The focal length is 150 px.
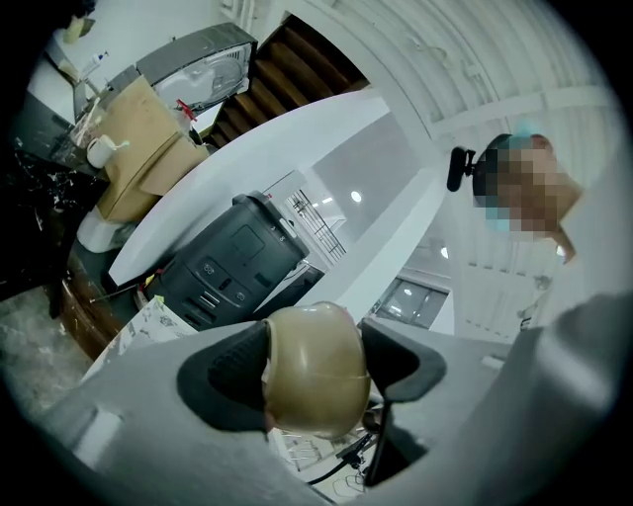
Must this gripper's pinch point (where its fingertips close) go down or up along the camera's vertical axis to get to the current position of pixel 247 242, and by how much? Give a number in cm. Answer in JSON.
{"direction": "up", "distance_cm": 9.7}

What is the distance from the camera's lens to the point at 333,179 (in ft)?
16.958

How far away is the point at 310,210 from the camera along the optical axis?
221.31 inches

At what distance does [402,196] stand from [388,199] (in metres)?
4.515

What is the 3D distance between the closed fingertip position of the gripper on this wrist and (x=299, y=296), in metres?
1.066

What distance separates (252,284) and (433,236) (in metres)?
5.646

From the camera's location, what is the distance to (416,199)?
0.844m

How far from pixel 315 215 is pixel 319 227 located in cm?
50.3

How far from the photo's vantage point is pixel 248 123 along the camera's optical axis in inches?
64.50

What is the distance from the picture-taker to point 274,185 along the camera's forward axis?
190.1 cm

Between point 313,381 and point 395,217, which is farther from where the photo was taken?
point 395,217

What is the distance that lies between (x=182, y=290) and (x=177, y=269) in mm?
114

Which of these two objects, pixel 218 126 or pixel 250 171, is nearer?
pixel 250 171

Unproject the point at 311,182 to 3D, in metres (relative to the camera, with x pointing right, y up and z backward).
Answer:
(-0.198, 2.596, -5.359)

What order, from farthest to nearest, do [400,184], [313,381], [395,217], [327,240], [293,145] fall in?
[327,240], [400,184], [293,145], [395,217], [313,381]

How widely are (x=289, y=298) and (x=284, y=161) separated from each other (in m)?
1.204

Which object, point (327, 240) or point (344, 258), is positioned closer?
point (344, 258)

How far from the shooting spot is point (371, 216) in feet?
18.004

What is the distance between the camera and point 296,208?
5.545m

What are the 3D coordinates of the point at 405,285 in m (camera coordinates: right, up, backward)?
(4.096, -1.594, -6.230)

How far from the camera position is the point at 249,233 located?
0.754 metres

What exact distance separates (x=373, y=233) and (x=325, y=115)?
82.5 centimetres

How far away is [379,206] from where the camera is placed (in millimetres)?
5161

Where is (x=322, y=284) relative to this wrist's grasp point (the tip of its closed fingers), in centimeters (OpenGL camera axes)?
(2.8, -13.1, -70.0)

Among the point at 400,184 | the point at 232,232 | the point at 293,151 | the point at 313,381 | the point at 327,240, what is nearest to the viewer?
the point at 313,381

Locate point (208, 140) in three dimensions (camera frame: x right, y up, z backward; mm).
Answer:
(-1845, 1883, -1873)

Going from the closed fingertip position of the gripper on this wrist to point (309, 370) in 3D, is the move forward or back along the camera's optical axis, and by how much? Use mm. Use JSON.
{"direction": "back", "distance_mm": 26}
